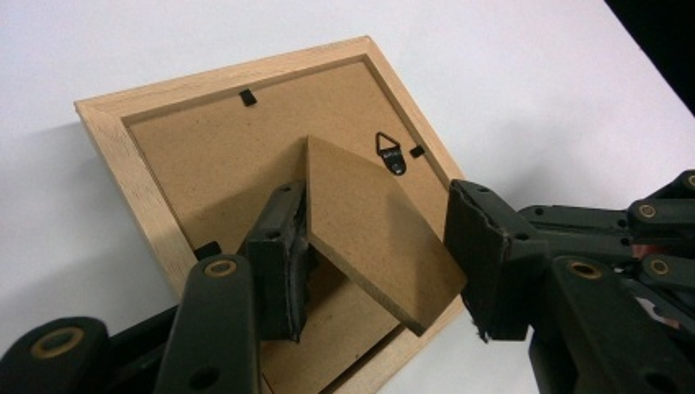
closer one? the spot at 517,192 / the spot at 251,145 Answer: spot at 251,145
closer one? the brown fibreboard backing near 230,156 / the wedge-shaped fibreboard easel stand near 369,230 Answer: wedge-shaped fibreboard easel stand
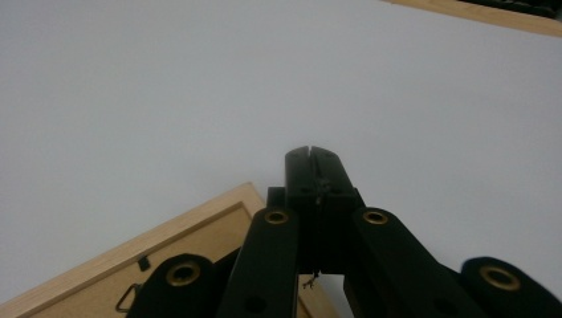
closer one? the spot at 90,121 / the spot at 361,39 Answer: spot at 90,121
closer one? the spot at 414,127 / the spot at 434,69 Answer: spot at 414,127
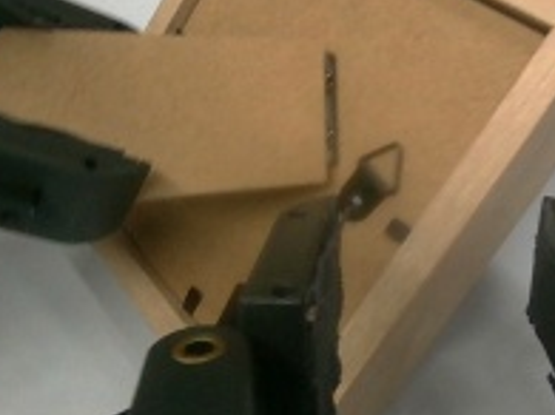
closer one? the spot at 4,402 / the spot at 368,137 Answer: spot at 368,137
